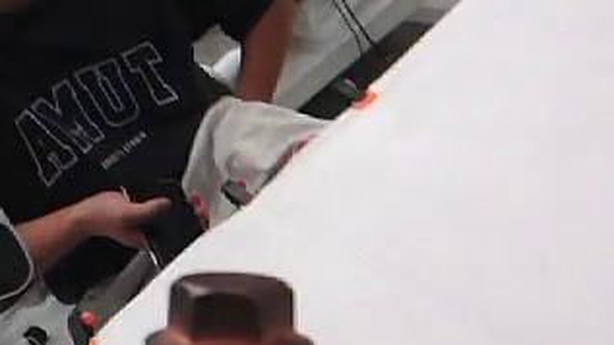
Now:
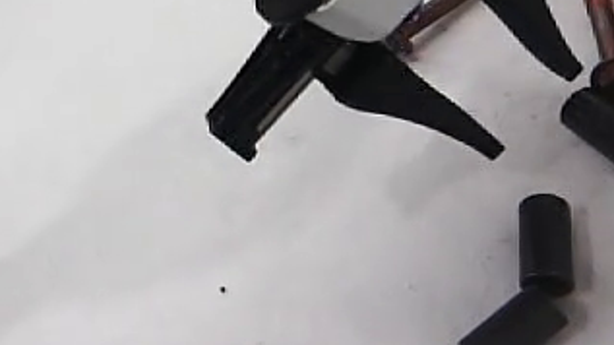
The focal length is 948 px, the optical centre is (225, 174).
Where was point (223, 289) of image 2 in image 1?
out of view
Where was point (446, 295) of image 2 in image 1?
out of view
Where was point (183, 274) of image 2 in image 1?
out of view
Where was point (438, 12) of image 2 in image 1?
out of view
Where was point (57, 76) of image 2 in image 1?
out of view
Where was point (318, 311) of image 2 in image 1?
out of view
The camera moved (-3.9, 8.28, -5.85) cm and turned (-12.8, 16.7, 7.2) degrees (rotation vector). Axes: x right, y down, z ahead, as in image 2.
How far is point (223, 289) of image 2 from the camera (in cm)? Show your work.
In image 1: out of view, so can't triangulate
Depth by eye: about 41.8 cm
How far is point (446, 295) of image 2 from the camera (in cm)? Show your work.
In image 1: out of view, so can't triangulate
Depth by eye: about 35.7 cm
